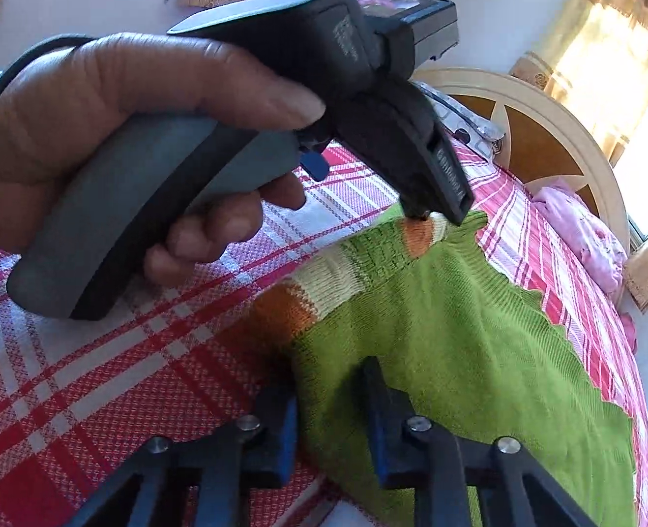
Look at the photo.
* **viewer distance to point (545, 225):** 0.845m
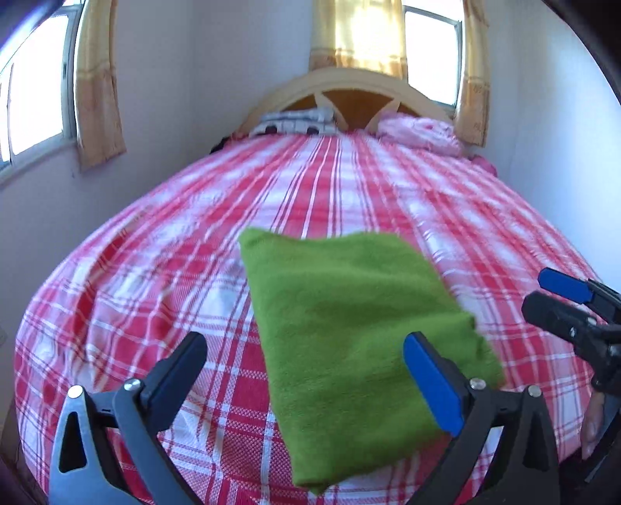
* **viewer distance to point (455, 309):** 0.179m
